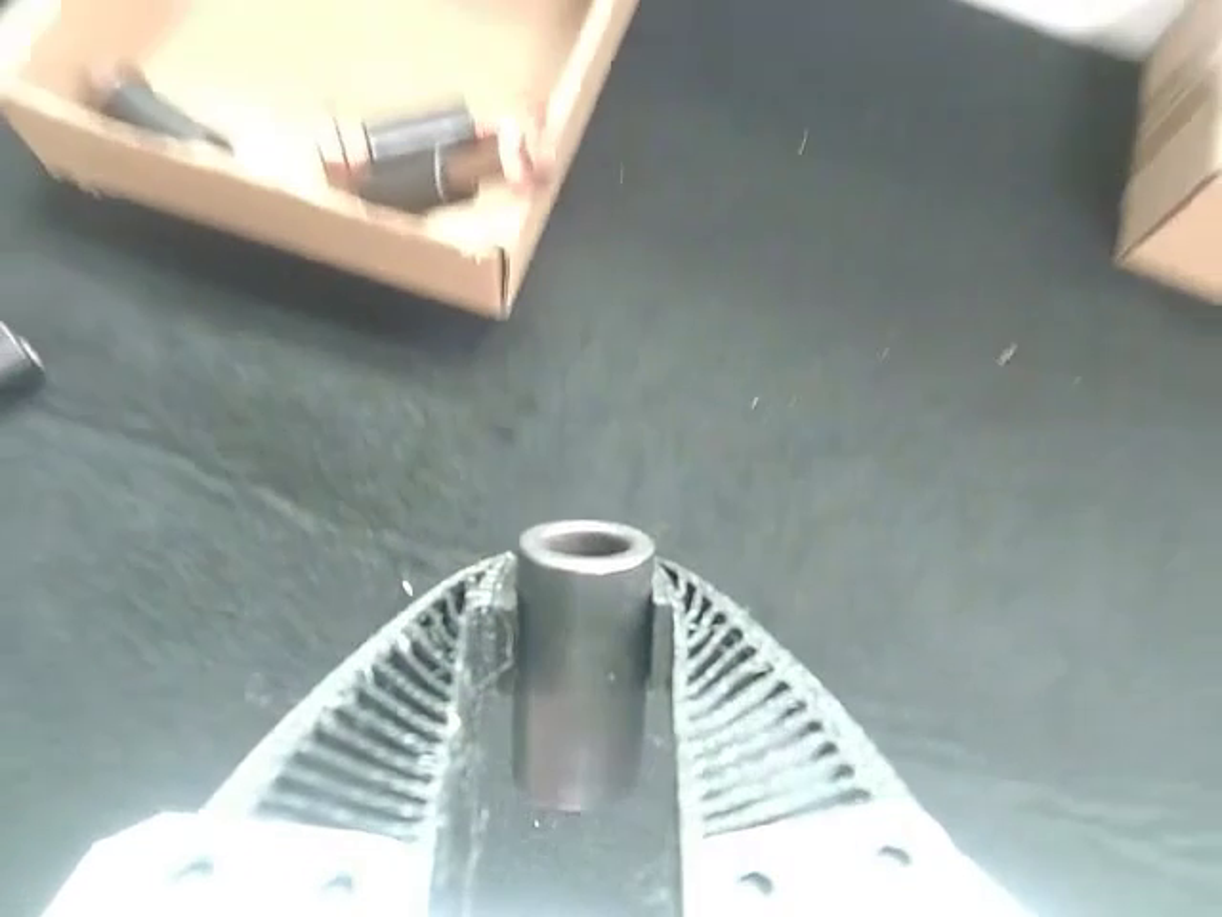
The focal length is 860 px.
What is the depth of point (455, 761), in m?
0.090
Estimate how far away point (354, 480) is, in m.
0.238
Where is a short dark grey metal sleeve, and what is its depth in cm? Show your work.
Location: (583, 660)
Edge pixels: (516, 664), (650, 667)
Apparent size = √((650 - 516)² + (667 - 664)²) = 134 px
Physical size ≈ 1.8 cm
Depth = focal length · physical size / apparent size = 860 · 1.8 / 134 = 11.6 cm
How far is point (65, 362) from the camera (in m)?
0.238
